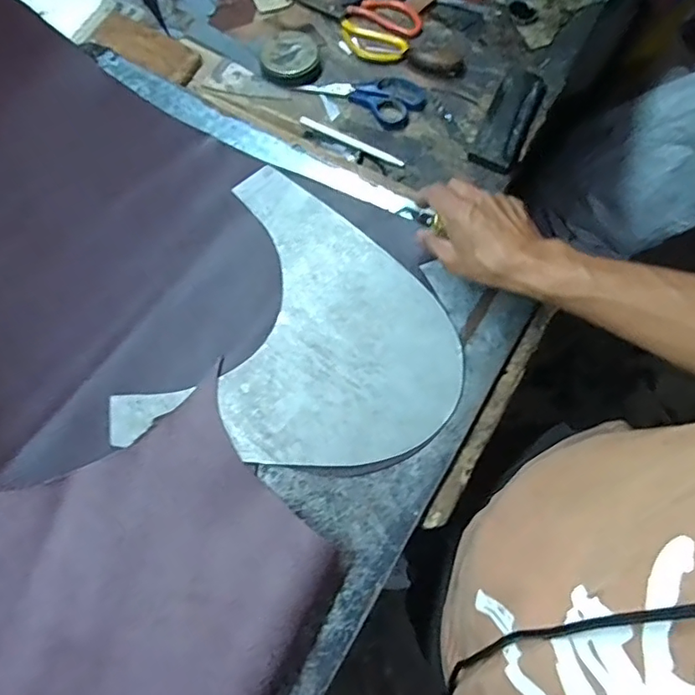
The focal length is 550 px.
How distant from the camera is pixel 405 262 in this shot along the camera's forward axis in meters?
0.595

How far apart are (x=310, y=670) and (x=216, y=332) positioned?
0.332 metres

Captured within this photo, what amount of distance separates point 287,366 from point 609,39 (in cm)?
100.8

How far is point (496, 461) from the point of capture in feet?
4.955

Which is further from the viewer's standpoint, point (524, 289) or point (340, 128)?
point (340, 128)

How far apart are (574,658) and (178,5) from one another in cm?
85.7

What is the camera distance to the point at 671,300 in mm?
412

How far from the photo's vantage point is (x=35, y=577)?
49.8 cm

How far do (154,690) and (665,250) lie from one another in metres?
1.618

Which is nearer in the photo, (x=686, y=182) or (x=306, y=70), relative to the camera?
(x=306, y=70)

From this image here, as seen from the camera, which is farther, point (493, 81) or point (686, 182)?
point (686, 182)

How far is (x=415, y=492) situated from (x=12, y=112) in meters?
0.641

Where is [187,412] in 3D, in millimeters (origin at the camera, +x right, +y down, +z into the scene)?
(-160, 65, 545)

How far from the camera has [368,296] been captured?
58.0cm

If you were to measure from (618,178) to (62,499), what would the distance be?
3.873 feet

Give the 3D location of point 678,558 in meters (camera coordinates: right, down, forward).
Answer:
(0.149, 0.095, 0.245)

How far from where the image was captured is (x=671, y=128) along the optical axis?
103.2cm

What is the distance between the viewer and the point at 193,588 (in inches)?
19.16

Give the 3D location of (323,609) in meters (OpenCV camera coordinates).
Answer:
(-0.022, 0.241, 0.502)

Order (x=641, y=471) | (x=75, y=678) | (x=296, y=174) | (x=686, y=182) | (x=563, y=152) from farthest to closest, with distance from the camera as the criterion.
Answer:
(x=563, y=152), (x=686, y=182), (x=296, y=174), (x=75, y=678), (x=641, y=471)

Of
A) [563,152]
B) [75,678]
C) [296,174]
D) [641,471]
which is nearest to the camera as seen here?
[641,471]

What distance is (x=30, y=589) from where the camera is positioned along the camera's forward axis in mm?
495

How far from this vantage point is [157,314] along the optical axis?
1.955ft
